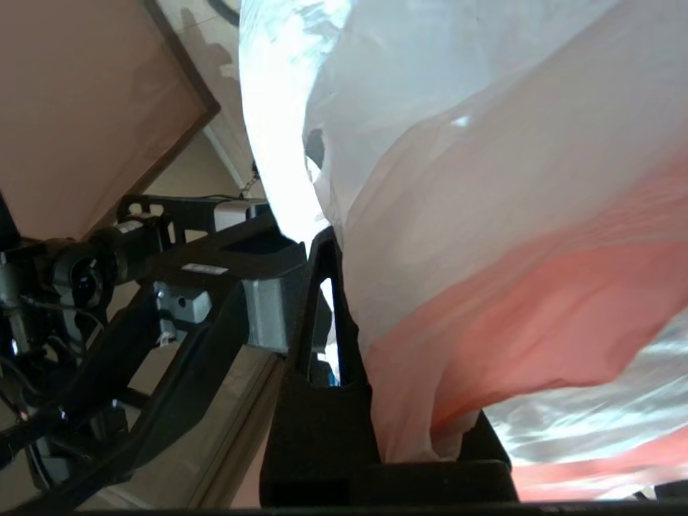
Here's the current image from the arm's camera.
[INFO] pixel (18, 166) z distance from camera: 28.5 in
[INFO] pixel (200, 34) camera depth: 37.5 in
[INFO] camera range to pixel (120, 156): 34.4 in
[INFO] sensor-to-pixel (44, 87) distance: 29.5 in
